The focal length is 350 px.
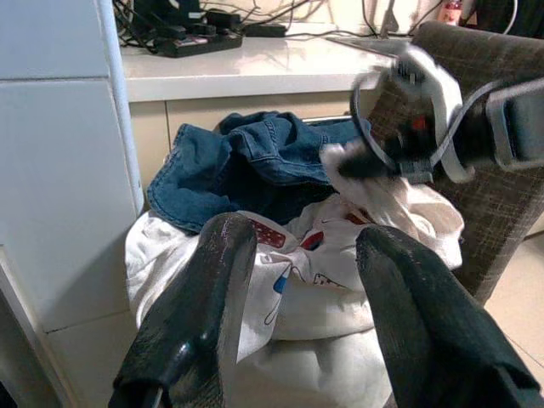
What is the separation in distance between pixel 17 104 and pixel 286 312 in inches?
9.98

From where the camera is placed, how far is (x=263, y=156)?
1.199ft

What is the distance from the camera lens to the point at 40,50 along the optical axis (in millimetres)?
239

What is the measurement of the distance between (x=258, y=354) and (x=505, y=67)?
0.561 m

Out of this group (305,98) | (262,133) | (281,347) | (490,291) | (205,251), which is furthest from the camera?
(305,98)

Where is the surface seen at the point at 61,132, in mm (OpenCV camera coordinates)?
(-169, -57, 272)

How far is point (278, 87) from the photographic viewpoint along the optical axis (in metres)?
0.614

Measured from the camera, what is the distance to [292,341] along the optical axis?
0.293 meters

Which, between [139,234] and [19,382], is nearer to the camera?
[139,234]

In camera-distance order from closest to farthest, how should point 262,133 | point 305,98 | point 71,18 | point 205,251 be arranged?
point 205,251
point 71,18
point 262,133
point 305,98

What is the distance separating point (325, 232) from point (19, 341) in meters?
0.334

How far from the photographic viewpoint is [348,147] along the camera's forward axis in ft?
0.972

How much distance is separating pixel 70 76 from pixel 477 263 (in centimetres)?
51.3

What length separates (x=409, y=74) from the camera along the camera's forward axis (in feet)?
0.856

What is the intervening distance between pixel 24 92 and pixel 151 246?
0.495 ft

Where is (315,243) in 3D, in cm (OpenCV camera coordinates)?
(3.6, 3.5, 31.1)

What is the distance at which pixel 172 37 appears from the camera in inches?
27.89

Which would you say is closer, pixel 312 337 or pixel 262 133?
pixel 312 337

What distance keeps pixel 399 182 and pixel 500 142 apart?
0.076m

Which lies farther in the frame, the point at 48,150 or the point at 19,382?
the point at 19,382

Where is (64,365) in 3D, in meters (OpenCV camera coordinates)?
(-0.247, 0.190, 0.404)

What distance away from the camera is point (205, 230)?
87mm

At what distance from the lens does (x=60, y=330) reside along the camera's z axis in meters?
0.372
